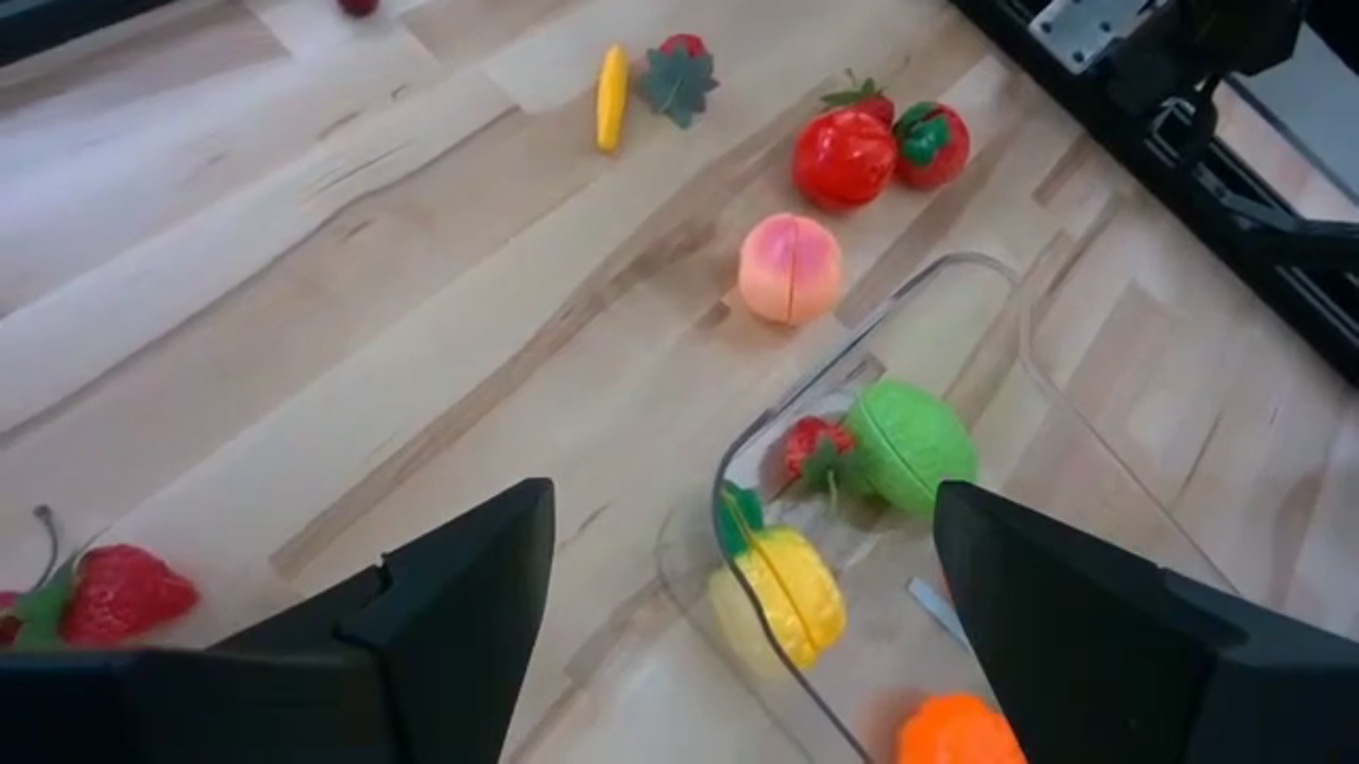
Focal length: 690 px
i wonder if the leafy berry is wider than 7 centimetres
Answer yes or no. no
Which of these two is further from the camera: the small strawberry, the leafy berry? leafy berry
